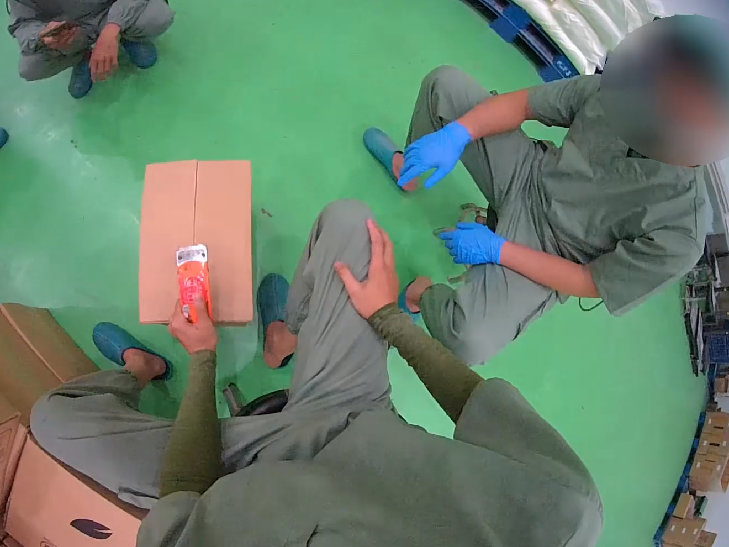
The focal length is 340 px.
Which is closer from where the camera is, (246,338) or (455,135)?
(455,135)

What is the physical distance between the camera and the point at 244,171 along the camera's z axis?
70.7cm

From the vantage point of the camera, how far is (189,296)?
53.3cm

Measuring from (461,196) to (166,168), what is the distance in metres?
1.02

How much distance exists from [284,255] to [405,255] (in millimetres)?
392

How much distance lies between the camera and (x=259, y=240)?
3.224ft

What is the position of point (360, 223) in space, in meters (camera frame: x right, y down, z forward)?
(-0.006, -0.089, 0.597)

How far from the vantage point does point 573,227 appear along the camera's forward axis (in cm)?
64.3

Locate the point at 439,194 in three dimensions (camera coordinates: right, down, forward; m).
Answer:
(0.276, -0.289, 1.203)

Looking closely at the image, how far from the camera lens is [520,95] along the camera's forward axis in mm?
689

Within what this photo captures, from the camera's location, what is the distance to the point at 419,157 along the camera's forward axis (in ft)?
2.40

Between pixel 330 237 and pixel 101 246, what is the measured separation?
2.306 feet

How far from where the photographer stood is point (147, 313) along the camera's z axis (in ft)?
1.93

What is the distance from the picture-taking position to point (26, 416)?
32.3cm

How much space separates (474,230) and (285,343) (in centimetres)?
55.6

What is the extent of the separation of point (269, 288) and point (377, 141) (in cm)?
64.9

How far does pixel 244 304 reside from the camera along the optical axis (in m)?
0.67

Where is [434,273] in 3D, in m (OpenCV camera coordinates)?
(0.235, -0.004, 1.131)

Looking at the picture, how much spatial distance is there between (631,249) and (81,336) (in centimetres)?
138.3
